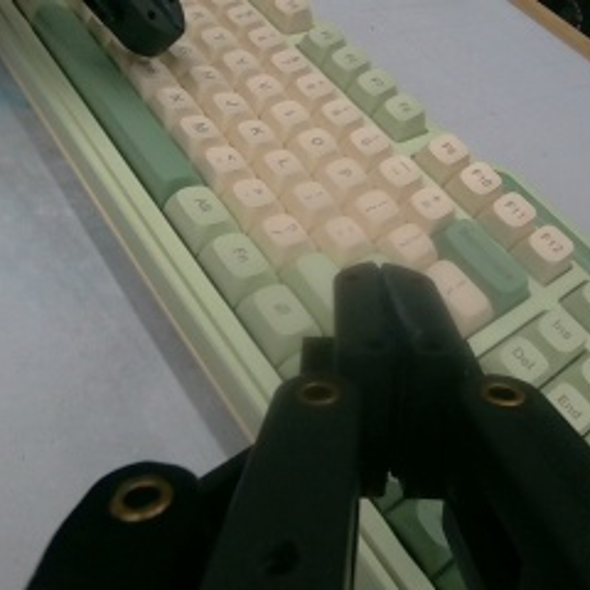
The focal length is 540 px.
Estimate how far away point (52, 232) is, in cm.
18.9
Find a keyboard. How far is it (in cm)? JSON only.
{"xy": [274, 170], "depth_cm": 19.4}
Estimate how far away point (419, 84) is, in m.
0.322
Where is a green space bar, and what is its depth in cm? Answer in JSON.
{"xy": [165, 170], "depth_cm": 18.2}
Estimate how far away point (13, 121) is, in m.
0.217
